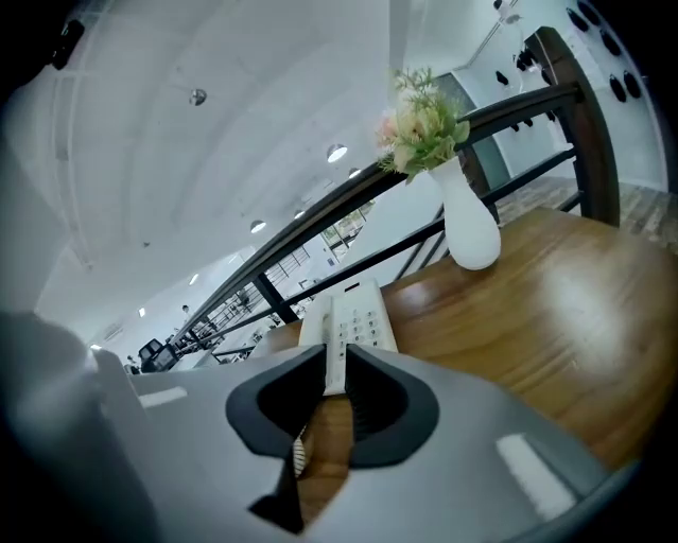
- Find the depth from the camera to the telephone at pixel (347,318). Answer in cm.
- 31.7 cm
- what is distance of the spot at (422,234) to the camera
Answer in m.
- 0.466 m
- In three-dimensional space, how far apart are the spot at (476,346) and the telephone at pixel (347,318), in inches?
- 8.9 in
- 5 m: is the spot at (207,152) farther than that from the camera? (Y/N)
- N
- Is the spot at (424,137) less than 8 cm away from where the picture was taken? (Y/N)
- N
